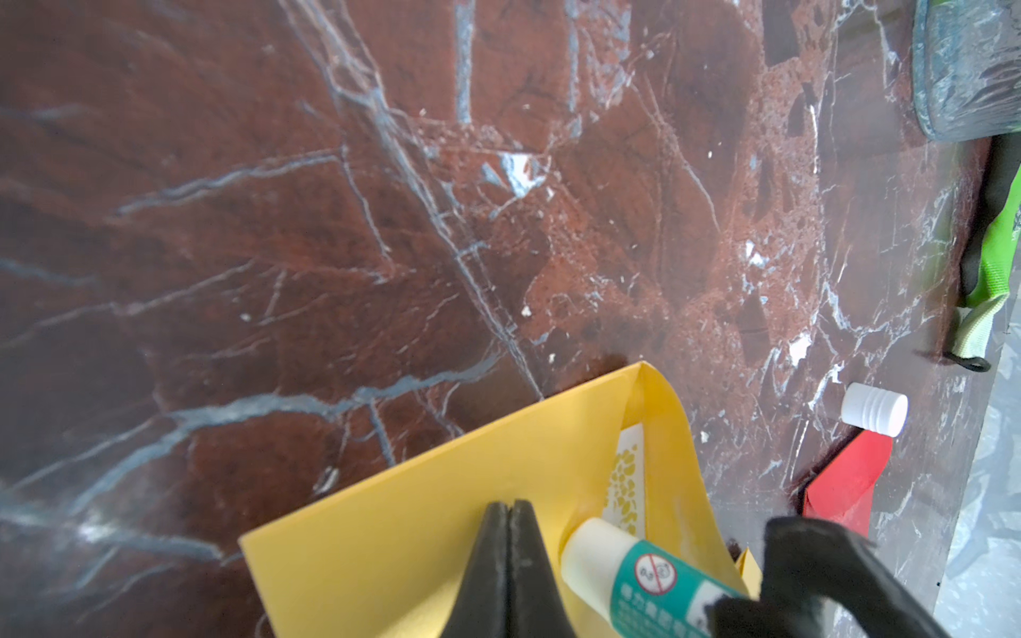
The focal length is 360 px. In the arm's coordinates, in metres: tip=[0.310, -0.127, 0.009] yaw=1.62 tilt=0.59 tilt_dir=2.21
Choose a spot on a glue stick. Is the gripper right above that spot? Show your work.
Glue stick: pixel (636, 574)
Going straight down, the gripper lands at: (500, 509)
Offset right in the picture ≈ 0.024 m
Offset up in the picture ≈ -0.007 m
Picture right, in the arm's axes = (cos(yaw), sin(yaw)) = (cos(1.62), sin(1.62)) = (-0.049, 0.999)
Picture up, in the arm's axes = (-sin(yaw), cos(yaw)) = (-0.999, -0.049)
Move = offset right × picture right + offset up × picture up = 0.024 × (-0.049, 0.999) + (-0.007) × (-0.999, -0.049) = (0.006, 0.024) m
Target = tip + move = (0.310, -0.127) + (0.006, 0.024) = (0.316, -0.103) m
Length of the move = √(0.006² + 0.024²) = 0.025 m
Lined up (within 0.02 m)? 0.025 ≥ 0.02, so no
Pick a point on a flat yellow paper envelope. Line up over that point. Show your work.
Flat yellow paper envelope: pixel (442, 497)
Going straight down, the gripper lands at: (500, 509)
Offset right in the picture ≈ -0.016 m
Offset up in the picture ≈ 0.011 m
Picture right, in the arm's axes = (cos(yaw), sin(yaw)) = (cos(1.62), sin(1.62)) = (-0.049, 0.999)
Picture up, in the arm's axes = (-sin(yaw), cos(yaw)) = (-0.999, -0.049)
Move = offset right × picture right + offset up × picture up = -0.016 × (-0.049, 0.999) + 0.011 × (-0.999, -0.049) = (-0.010, -0.017) m
Target = tip + move = (0.310, -0.127) + (-0.010, -0.017) = (0.300, -0.144) m
Length of the move = √((-0.010)² + (-0.017)²) = 0.01972 m
Lined up before the move (within 0.02 m)? 0.01972 < 0.02, so yes
